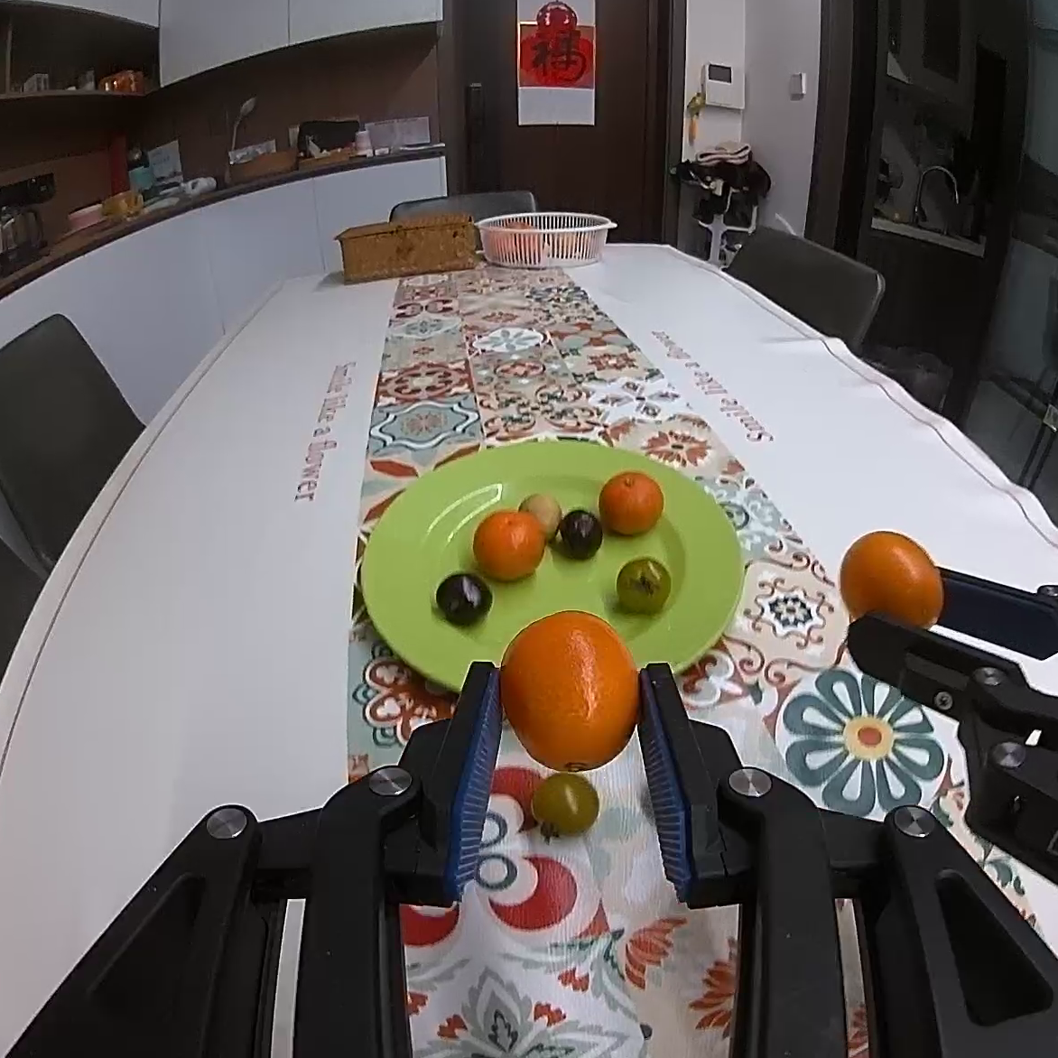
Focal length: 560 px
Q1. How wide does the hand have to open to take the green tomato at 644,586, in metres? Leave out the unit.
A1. 0.029

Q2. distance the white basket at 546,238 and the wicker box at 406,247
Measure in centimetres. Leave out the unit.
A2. 26.0

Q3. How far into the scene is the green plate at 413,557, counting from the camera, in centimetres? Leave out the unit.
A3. 32.1

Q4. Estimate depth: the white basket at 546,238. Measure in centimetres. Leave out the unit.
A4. 92.1

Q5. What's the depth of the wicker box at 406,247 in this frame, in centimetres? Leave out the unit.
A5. 89.5

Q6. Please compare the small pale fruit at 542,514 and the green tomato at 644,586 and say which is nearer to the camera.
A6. green tomato

